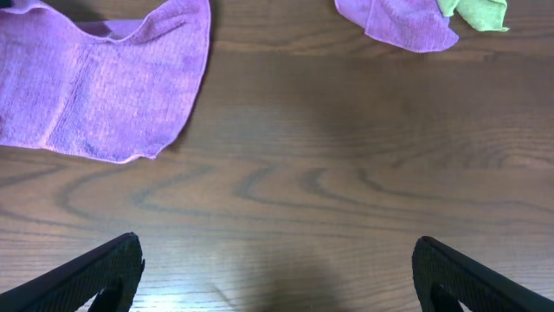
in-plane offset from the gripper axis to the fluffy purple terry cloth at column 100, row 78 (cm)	left by 25.4 / up by 0.4
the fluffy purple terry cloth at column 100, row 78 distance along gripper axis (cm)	33.9
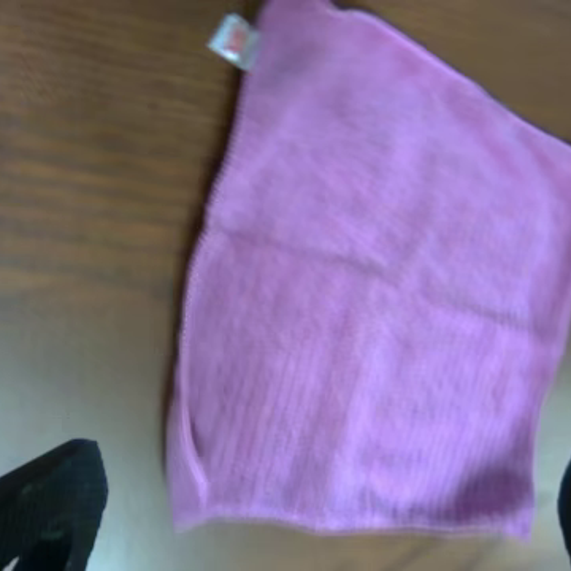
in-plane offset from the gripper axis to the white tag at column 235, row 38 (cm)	left by 4.9 / up by 7.1
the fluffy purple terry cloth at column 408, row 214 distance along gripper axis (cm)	24.2
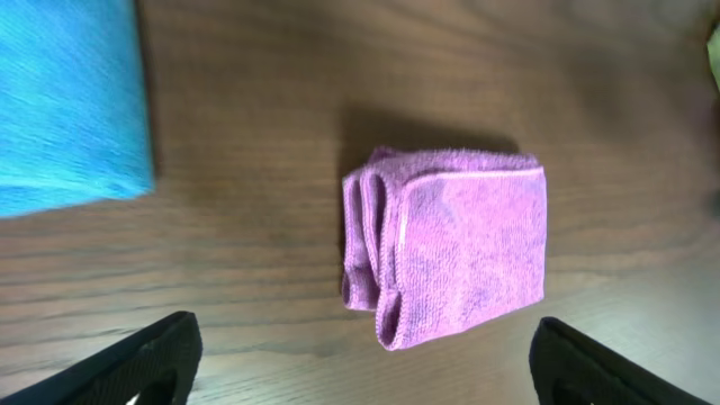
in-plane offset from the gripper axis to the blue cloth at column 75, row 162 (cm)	left by 12.5 / up by 1.8
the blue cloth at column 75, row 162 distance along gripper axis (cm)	7.9
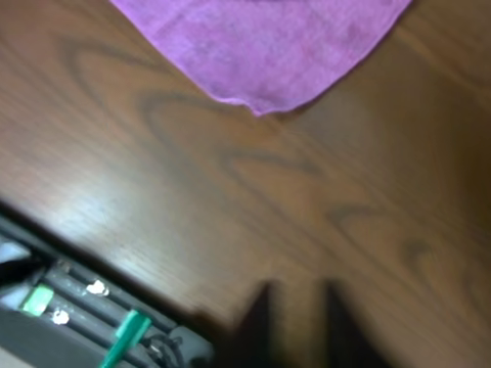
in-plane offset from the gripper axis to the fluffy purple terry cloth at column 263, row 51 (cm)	left by 3.8 / up by 5.1
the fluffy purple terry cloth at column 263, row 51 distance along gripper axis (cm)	31.9
